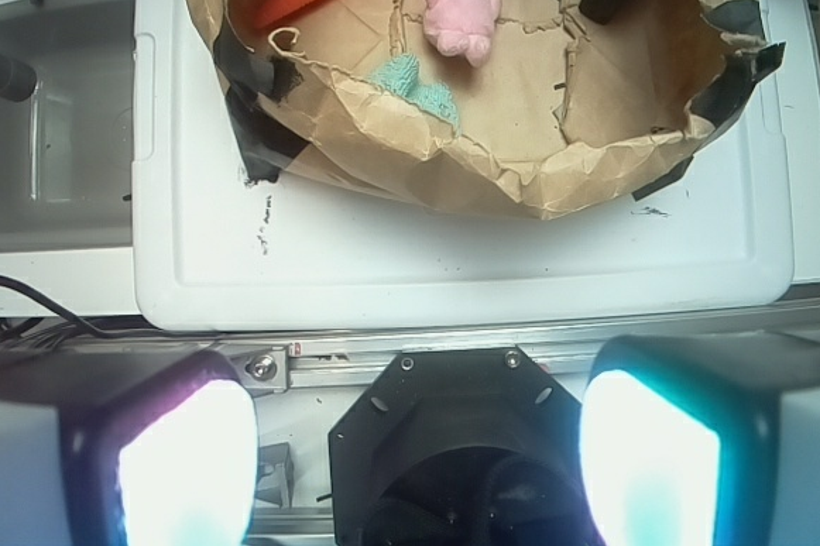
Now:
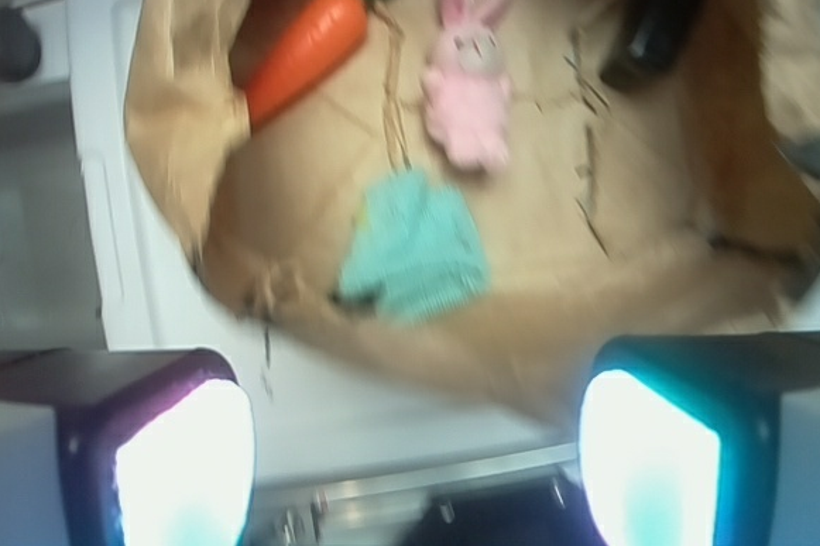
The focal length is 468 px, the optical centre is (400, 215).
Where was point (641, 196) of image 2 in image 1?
[610, 112]
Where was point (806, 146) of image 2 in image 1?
[721, 6]
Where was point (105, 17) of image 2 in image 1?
out of view
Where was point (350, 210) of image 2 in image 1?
hidden
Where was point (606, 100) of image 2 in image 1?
[584, 30]
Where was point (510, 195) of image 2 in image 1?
[493, 100]
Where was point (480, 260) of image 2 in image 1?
hidden
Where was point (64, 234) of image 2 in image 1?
[108, 113]
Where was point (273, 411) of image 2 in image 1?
[265, 266]
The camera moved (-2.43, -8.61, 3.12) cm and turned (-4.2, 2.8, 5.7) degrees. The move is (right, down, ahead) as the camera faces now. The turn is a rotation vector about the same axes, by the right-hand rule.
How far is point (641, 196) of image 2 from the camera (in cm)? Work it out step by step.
Match in image 1: (610, 112)
Lens distortion: small
Without the rotation = (610, 112) rotated by (4.2, -2.8, -5.7) degrees = (574, 58)
Parallax in y = 58 - 196 = -138 px
Pixels from centre = 58 - 215 = -157 px
Depth = (focal length * move down - pixels from centre * move ahead) / parallax = (468 * (-8.61) - (-157) * 3.12) / (-138) = (-4029.48 - (-489.84)) / (-138) = -3539.64 / (-138) = 25.6 cm
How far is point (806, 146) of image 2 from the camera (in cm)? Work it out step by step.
Match in image 1: (721, 6)
Lens distortion: too large to triangulate
Depth ≈ 14.8 cm
